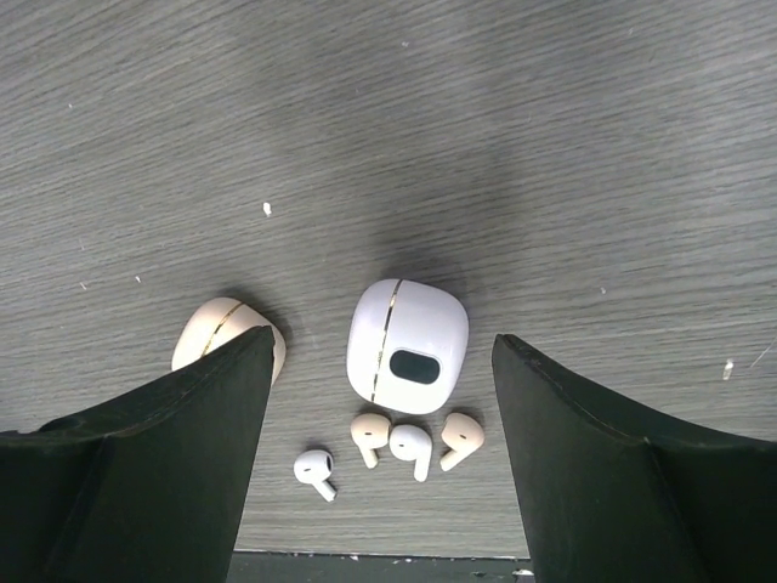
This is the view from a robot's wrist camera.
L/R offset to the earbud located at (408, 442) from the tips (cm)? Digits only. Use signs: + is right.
1.1
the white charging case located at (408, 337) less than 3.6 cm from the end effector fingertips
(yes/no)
yes
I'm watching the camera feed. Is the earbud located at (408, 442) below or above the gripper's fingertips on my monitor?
below
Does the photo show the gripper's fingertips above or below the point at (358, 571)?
above
